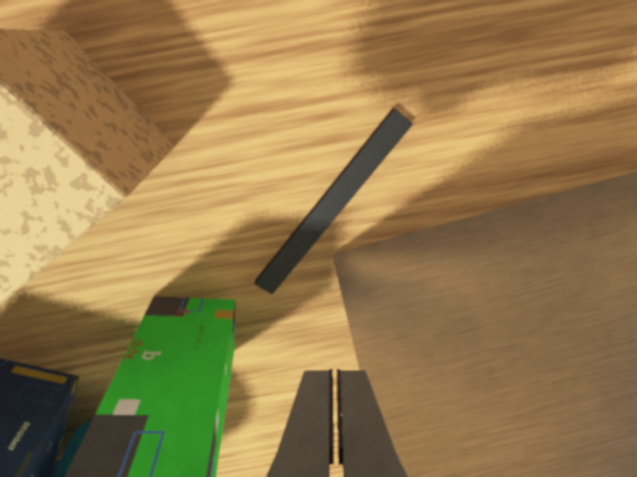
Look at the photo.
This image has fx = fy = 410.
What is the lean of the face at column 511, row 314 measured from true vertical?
0°.
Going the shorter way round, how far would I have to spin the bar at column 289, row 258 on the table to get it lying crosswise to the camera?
52°.
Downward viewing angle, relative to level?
64°.
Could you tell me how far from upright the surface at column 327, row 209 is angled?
90°.
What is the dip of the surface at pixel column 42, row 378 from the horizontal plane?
90°.
